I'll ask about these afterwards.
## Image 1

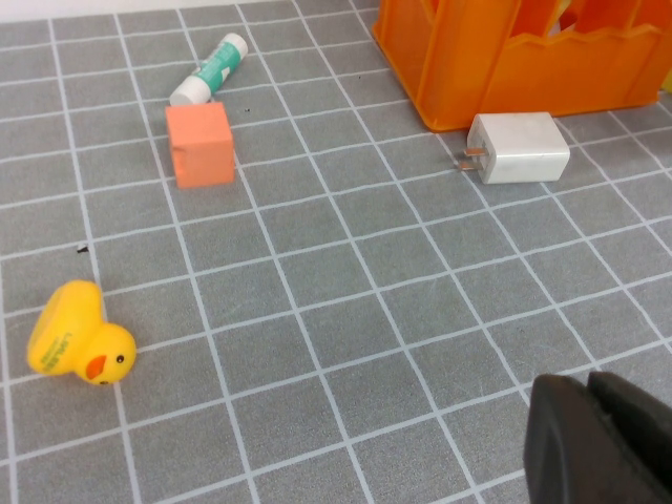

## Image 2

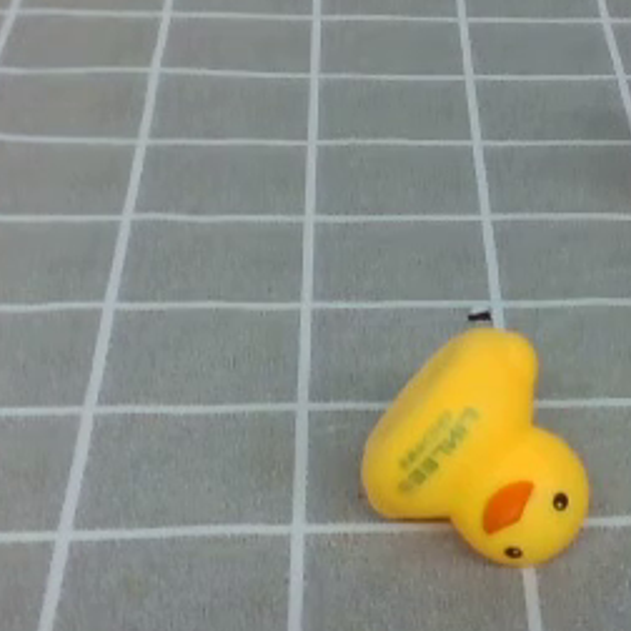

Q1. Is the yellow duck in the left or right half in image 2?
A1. Right.

